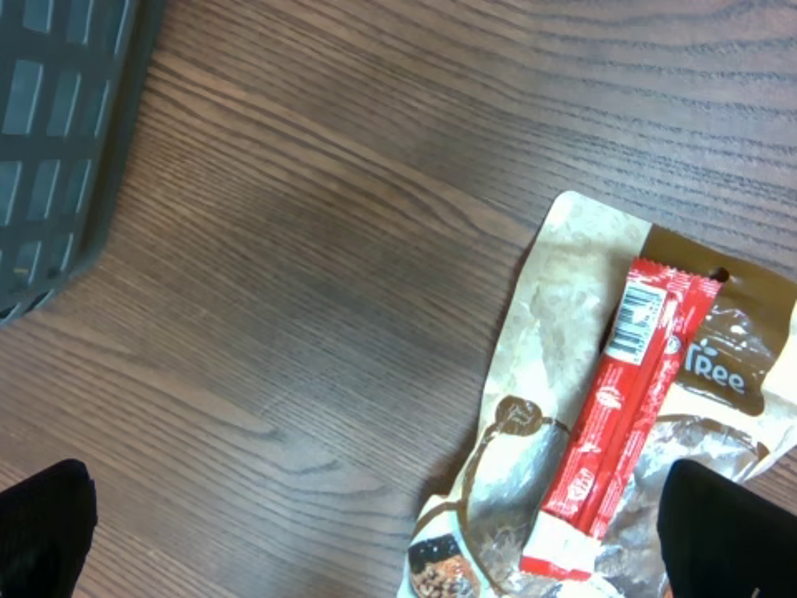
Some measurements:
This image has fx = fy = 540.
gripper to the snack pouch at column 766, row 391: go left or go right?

right

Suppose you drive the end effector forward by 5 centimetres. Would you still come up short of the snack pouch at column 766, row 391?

yes

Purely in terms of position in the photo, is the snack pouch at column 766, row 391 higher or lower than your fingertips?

higher

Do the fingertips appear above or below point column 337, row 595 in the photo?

above

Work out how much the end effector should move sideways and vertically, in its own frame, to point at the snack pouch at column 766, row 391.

right by 17.3 centimetres, then down by 6.4 centimetres

